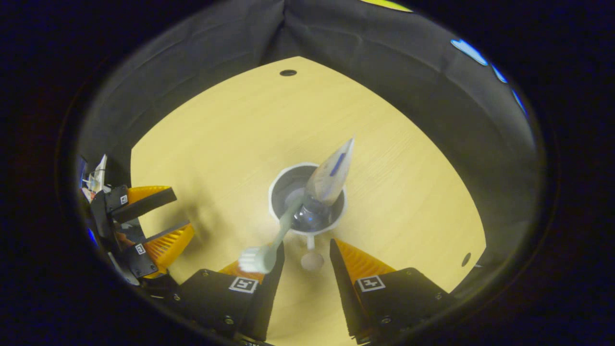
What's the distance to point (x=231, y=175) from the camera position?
Roughly 259mm.

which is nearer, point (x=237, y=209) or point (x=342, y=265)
Point (x=342, y=265).

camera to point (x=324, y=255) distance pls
Roughly 221mm.

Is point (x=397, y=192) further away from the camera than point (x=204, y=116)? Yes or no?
No.

